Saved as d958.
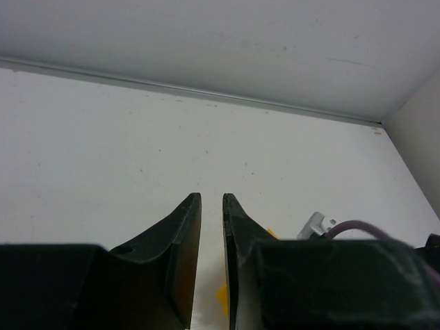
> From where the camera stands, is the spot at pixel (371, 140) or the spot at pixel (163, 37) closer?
spot at pixel (163, 37)
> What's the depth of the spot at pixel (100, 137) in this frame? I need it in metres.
0.487
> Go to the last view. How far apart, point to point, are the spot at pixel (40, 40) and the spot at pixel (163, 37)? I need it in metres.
0.234
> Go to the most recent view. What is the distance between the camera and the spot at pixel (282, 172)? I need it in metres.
0.571
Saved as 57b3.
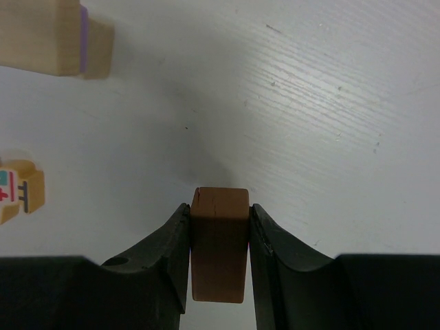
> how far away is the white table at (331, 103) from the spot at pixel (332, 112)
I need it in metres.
0.006
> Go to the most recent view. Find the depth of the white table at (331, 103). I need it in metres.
0.162
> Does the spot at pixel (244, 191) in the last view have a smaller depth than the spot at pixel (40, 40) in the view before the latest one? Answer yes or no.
yes
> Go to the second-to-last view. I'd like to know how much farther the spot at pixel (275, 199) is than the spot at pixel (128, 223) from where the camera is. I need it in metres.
0.109
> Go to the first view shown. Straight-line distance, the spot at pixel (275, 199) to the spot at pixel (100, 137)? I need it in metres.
0.345
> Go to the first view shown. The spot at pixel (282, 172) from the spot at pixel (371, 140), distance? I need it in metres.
0.338
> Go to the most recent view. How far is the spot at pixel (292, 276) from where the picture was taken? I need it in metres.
0.053
